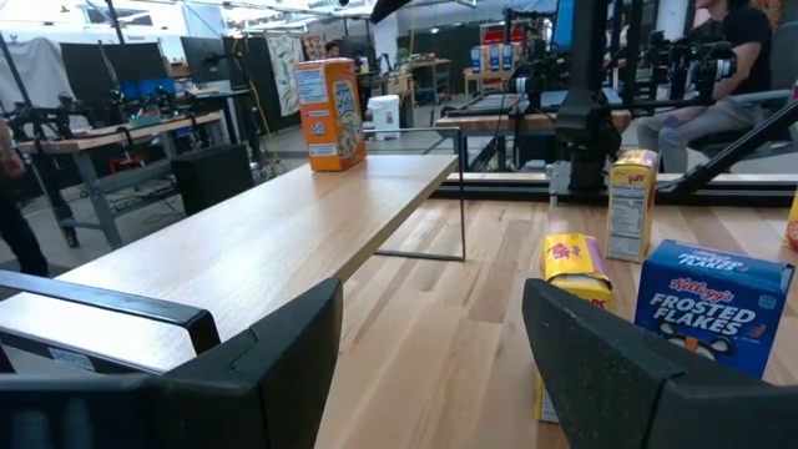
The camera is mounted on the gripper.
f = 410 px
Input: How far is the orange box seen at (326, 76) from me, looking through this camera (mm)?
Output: About 435 mm.
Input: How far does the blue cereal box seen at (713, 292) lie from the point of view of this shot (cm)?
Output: About 25 cm.
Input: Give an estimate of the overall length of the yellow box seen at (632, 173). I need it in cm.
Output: About 14 cm.
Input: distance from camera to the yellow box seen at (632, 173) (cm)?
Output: About 47 cm.
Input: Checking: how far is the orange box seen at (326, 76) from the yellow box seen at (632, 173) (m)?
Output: About 0.37 m.
